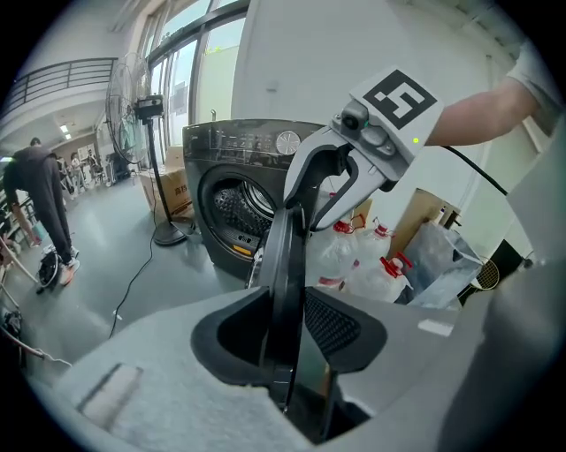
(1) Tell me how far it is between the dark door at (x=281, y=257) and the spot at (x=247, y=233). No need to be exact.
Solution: 576 mm
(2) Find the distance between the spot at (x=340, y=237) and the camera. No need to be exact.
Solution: 559 mm
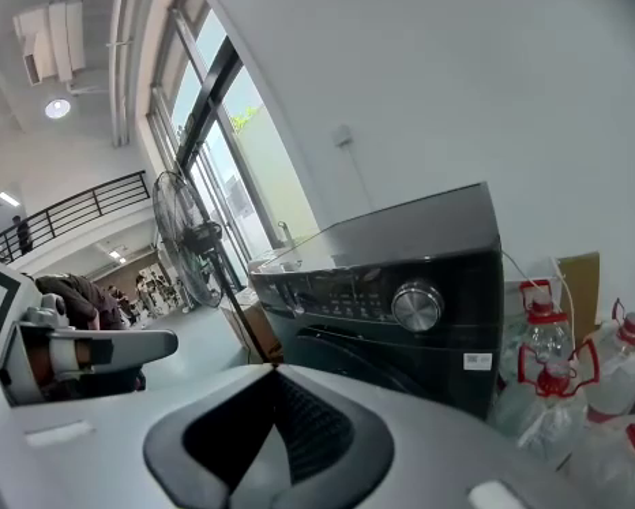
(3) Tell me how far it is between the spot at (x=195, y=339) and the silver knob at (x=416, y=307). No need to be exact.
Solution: 2731 mm
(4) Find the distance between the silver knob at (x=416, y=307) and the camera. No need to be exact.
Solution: 247 mm
